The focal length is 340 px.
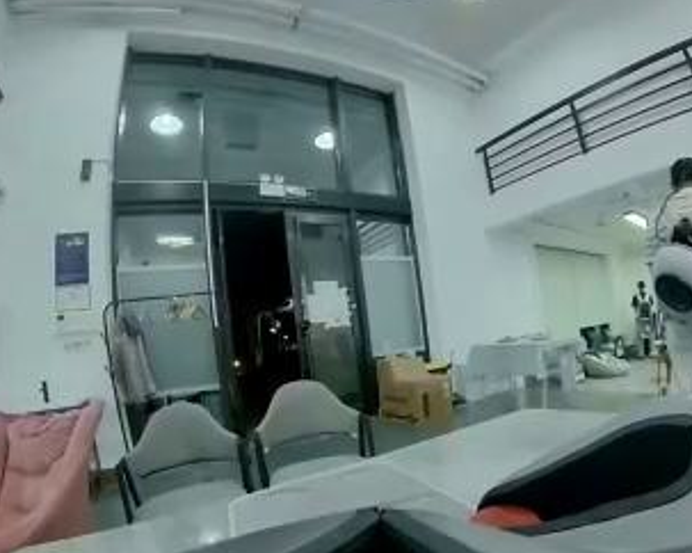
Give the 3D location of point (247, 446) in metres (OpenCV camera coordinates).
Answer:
(-0.437, 0.717, 1.337)

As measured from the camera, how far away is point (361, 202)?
14.494 feet

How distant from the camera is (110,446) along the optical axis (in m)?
2.405

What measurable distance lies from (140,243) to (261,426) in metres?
2.595

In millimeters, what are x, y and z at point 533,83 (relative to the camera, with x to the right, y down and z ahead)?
(2556, -2849, 4331)

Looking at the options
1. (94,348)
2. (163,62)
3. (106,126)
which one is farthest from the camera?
(163,62)

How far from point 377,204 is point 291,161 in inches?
47.74

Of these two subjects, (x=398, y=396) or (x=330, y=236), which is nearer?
(x=398, y=396)

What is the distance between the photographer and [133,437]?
267.3cm

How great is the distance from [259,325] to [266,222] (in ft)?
3.748

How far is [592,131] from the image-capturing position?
357.4 centimetres

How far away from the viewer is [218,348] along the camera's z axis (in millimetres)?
3305

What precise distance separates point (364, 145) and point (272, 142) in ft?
4.227

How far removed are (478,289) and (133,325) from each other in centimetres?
419.1

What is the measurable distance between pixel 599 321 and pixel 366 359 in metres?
5.730

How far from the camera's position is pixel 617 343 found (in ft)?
18.406

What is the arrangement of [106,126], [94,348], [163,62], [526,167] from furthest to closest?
[526,167]
[163,62]
[106,126]
[94,348]

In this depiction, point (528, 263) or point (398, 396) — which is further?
point (528, 263)

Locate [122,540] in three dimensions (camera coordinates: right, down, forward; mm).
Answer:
(-338, 362, 361)

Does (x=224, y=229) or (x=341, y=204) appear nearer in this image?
(x=224, y=229)

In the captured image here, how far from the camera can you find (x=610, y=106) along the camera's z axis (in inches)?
132.03

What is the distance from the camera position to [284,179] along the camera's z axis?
405.1 centimetres

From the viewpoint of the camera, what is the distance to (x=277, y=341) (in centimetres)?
365.6
